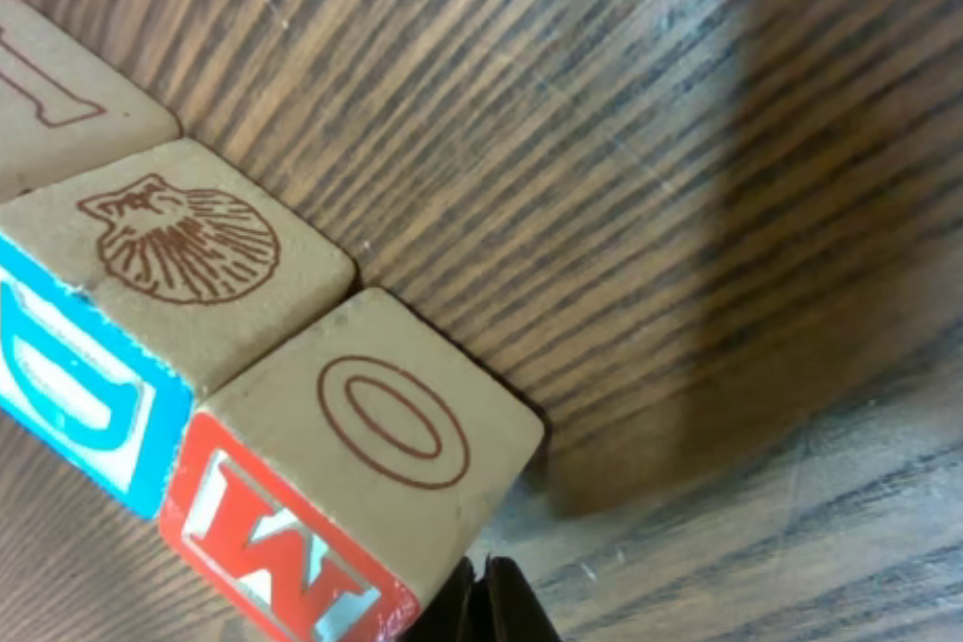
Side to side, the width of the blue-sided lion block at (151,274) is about 3.9cm.
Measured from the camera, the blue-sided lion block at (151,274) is 7.1cm away.
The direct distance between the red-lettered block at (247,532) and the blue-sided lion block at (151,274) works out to 2.9cm.
